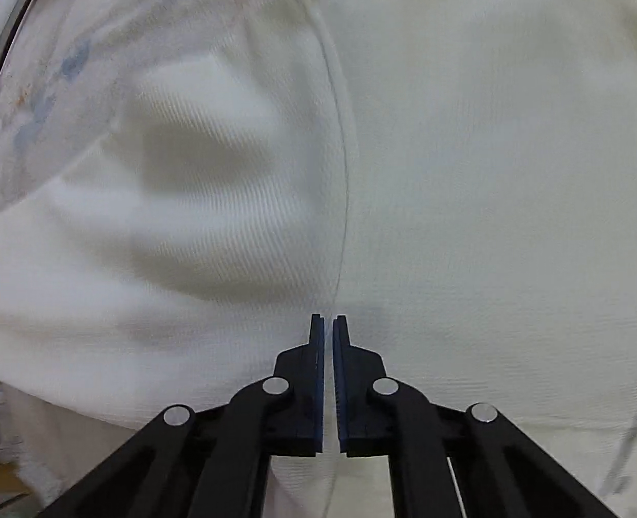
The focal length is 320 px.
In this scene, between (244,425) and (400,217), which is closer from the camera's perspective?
(244,425)

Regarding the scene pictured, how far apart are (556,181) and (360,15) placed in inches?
5.57

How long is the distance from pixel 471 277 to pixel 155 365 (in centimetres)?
18.1

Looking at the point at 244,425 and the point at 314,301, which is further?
the point at 314,301

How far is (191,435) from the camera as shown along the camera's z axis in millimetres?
66

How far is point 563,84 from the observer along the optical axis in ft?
0.375

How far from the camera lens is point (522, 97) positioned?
0.407 ft

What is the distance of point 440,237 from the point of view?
14.4cm

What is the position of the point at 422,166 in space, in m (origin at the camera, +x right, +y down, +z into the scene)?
(0.050, -0.045, 0.144)

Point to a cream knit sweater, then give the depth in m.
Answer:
(452, 143), 0.139 m

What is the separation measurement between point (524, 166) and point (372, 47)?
0.102m

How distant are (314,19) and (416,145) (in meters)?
0.102

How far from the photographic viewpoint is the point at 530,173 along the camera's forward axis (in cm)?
12.9

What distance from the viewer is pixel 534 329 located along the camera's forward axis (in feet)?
0.442

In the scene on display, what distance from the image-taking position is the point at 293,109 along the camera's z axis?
0.154 m

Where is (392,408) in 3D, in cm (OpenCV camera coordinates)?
(1.9, 3.9, 7.4)

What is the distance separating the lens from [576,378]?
12.8 centimetres

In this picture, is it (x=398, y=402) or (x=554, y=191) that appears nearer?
(x=398, y=402)
